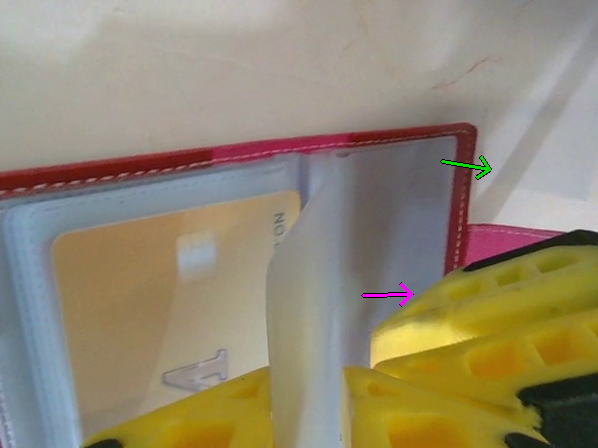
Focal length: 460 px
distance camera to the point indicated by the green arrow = 18.4 centimeters.
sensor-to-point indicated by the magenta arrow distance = 16.3 centimeters.
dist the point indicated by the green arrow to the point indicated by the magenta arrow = 6.4 centimeters.
